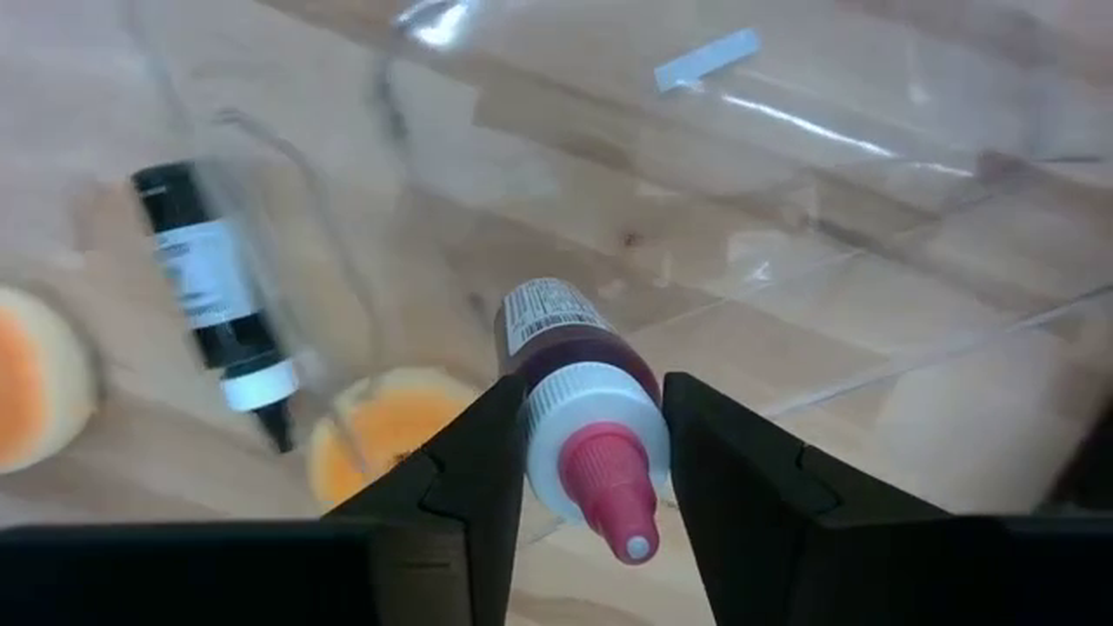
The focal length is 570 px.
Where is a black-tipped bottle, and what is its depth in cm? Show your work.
Position in the image: (199, 258)
Opposite edges: (157, 167), (288, 449)
Size in the image = sqrt((288 - 157)**2 + (449 - 167)**2) = 311 px
Physical size ~ 12.1 cm
Depth = focal length * physical size / size in the image = 570 * 12.1 / 311 = 22.2 cm
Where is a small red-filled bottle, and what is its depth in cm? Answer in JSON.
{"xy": [597, 449], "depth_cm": 9.9}
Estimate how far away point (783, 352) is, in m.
0.23
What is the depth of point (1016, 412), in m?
0.23
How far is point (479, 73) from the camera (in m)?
0.21
